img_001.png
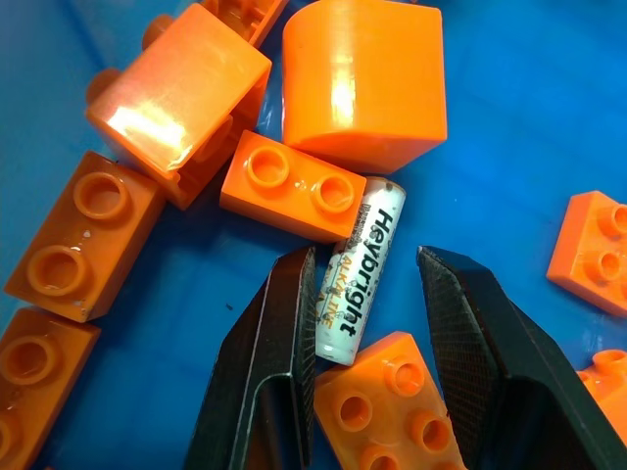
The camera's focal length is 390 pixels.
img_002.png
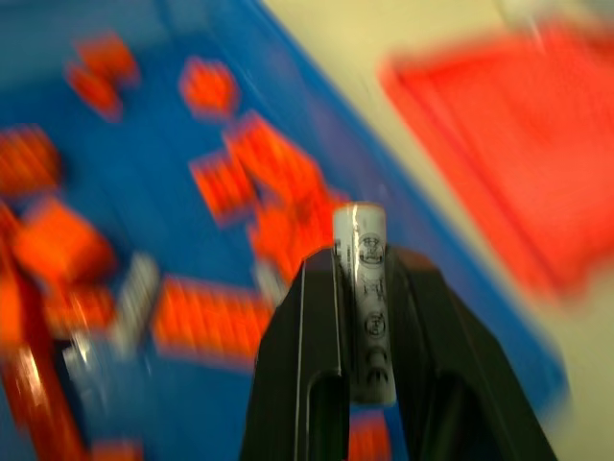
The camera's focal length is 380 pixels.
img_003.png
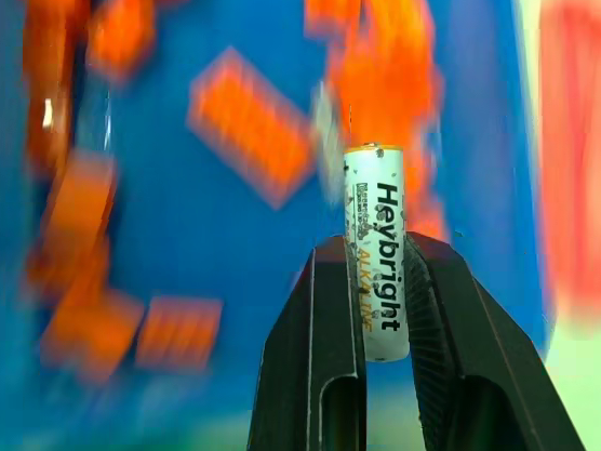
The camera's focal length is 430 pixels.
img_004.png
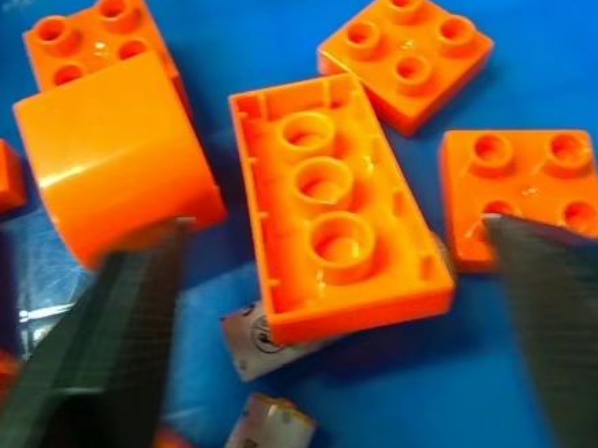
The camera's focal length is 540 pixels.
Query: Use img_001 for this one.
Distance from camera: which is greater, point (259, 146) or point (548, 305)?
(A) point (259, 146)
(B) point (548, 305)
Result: (B) point (548, 305)
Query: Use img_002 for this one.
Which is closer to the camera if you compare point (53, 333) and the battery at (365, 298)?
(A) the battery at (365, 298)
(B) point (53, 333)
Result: (A) the battery at (365, 298)
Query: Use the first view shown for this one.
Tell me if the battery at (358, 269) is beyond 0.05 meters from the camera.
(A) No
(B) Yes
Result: (B) Yes
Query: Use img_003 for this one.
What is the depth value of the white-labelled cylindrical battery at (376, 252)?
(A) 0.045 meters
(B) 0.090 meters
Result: (B) 0.090 meters
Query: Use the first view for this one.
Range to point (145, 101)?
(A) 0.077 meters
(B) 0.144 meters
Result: (A) 0.077 meters
